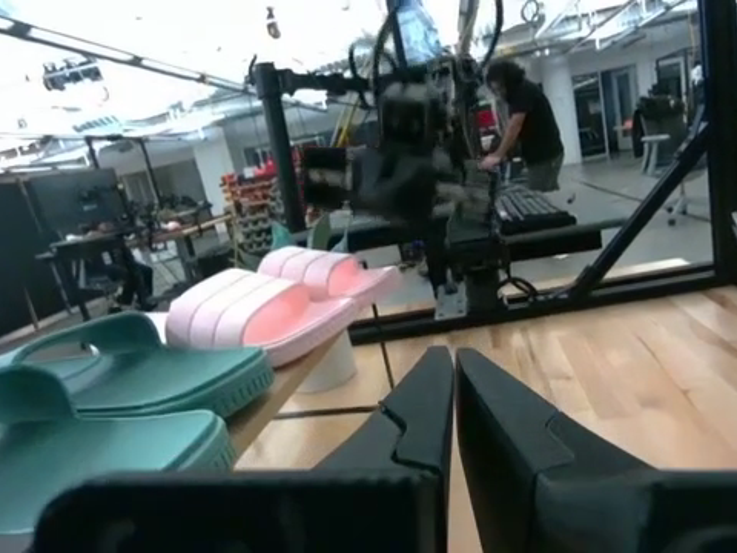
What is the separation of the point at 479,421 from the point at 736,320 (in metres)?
0.785

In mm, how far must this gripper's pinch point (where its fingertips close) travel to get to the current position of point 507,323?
791

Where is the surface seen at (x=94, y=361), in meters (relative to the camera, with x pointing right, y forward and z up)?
(-0.230, 0.436, -0.072)

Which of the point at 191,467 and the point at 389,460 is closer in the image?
the point at 389,460

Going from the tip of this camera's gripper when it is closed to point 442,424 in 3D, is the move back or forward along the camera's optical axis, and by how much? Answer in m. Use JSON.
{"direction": "back", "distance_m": 0.040}

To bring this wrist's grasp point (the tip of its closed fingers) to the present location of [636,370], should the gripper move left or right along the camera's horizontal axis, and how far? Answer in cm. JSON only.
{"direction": "right", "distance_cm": 33.1}

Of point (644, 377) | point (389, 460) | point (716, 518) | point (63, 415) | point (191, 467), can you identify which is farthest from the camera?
point (644, 377)

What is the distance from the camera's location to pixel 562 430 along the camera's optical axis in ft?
0.216

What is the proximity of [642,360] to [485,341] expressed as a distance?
0.246 meters

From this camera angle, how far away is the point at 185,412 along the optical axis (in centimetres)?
26.9

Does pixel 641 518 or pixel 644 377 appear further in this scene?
pixel 644 377

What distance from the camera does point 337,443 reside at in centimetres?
64.9

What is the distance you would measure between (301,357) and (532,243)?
2.694ft

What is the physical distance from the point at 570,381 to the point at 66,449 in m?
0.563

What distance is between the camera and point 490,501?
0.073 metres

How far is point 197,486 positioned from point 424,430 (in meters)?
0.037

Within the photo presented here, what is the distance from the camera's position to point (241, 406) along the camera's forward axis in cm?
31.6

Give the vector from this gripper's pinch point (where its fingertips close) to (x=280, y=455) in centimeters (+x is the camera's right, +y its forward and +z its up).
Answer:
(-13.3, 54.9, -21.4)

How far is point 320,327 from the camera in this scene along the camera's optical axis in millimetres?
422

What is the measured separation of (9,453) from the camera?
285mm

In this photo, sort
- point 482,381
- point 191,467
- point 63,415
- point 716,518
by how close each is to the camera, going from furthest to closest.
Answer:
point 63,415, point 191,467, point 482,381, point 716,518

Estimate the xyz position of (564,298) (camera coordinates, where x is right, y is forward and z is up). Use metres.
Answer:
(0.356, 0.878, -0.040)

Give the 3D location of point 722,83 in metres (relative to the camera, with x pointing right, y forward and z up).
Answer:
(0.525, 0.696, 0.287)

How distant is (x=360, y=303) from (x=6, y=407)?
27.9 cm

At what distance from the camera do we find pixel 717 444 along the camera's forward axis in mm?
463

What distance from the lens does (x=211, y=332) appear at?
15.79 inches
